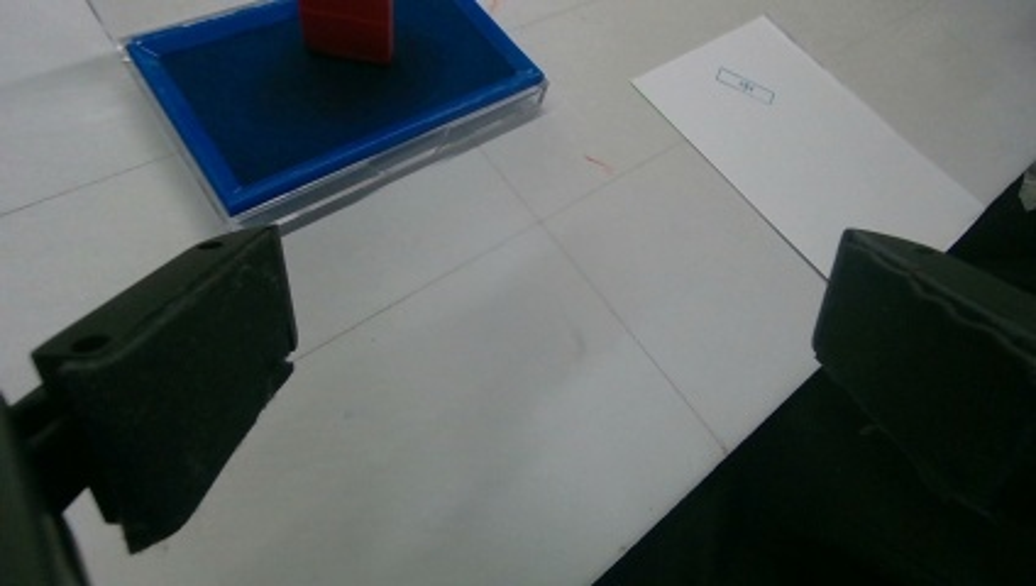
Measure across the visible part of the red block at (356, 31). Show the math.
Physical size ≈ 3.3 cm
Endpoints: (304, 31), (392, 31)
Size in pixels = 392 - 304 = 88 px
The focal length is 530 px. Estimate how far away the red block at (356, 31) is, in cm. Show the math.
Depth = focal length × physical size / size in pixels = 530 × 3.3 / 88 = 19.9 cm
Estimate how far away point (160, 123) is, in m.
0.195
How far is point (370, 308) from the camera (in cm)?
17.9
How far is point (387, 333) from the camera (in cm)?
17.6
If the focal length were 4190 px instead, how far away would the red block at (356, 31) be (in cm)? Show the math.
Depth = focal length × physical size / size in pixels = 4190 × 3.3 / 88 = 157.1 cm
